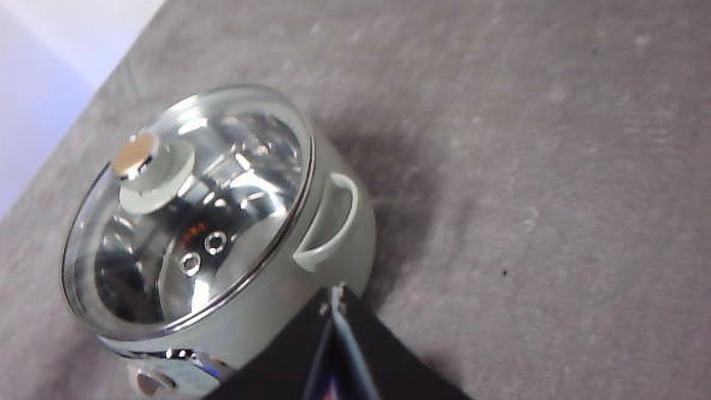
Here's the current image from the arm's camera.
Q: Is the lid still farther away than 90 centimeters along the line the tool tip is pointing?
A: No.
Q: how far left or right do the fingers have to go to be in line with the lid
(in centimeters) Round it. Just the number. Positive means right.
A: -13
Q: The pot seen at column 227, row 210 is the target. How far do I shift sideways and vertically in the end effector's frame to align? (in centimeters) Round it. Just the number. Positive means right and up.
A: (-11, -14)
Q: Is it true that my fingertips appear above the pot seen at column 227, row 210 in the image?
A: No.
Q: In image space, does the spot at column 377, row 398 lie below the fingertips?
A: Yes.
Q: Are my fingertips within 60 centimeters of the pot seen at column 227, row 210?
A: Yes.
